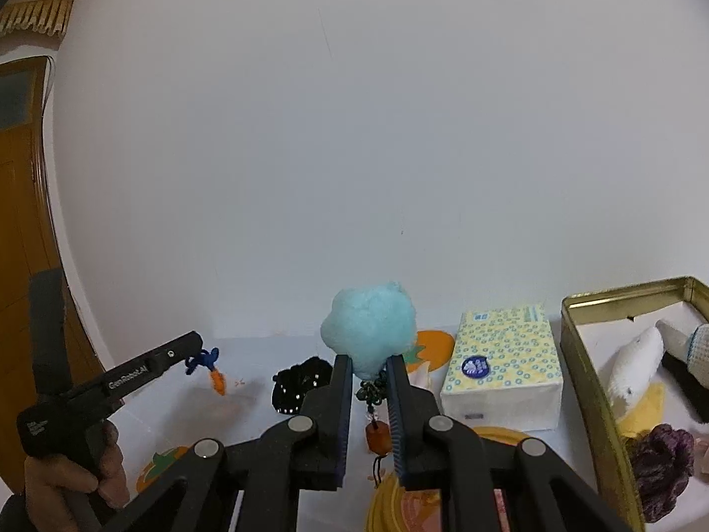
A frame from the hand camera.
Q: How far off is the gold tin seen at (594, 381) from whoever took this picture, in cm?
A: The gold tin seen at (594, 381) sits about 15 cm away.
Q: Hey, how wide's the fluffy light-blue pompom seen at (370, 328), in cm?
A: Roughly 4 cm.
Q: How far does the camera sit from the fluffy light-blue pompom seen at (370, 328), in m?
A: Depth: 0.12 m.
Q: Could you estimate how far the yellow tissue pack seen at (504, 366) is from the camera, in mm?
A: Approximately 190 mm.
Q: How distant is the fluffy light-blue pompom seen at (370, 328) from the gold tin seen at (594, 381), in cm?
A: It comes to 16 cm.
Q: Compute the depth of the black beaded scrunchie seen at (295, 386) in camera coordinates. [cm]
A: About 28 cm from the camera.
